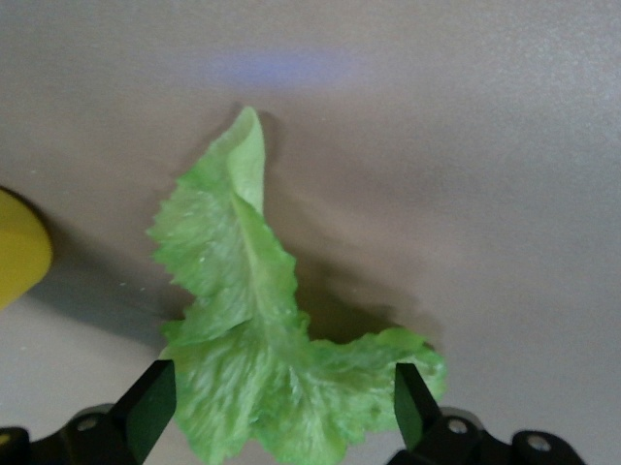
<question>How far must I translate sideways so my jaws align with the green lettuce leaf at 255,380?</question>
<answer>13mm left</answer>
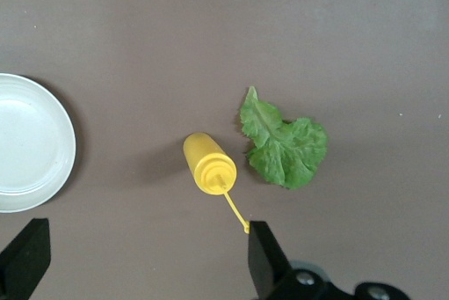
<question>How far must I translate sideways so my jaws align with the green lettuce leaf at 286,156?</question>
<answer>183mm right</answer>
